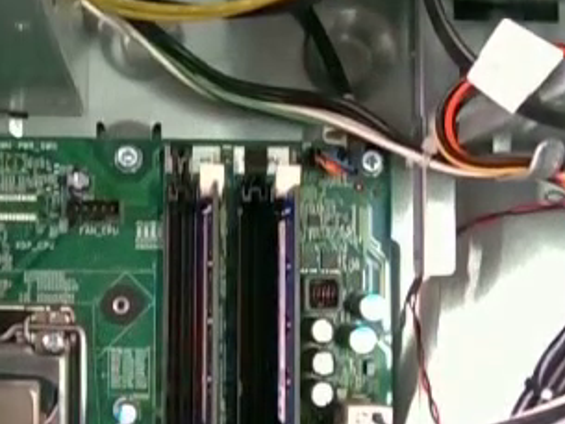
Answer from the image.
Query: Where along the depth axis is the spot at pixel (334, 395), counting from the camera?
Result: 210 millimeters.
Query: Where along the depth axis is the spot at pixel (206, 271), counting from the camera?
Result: 212 millimeters.
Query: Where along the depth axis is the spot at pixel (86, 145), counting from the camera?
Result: 214 millimeters.
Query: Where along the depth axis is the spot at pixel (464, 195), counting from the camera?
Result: 246 millimeters.
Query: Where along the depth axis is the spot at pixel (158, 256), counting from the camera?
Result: 214 millimeters.
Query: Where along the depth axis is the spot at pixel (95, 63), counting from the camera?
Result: 228 millimeters.
